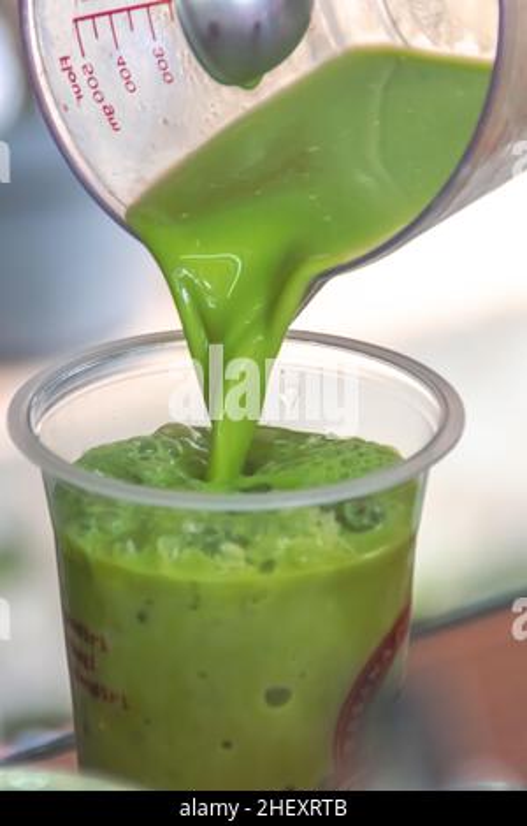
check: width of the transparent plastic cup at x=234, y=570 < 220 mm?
yes
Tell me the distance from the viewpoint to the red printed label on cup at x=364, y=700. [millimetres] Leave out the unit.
430
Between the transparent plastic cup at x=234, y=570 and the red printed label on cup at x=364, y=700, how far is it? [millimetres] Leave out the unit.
45
